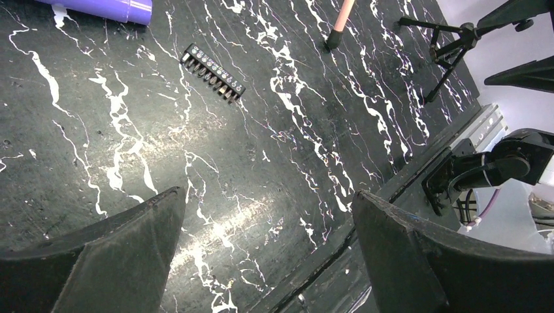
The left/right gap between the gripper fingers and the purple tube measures 138 mm left.
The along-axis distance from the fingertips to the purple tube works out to 197 mm.
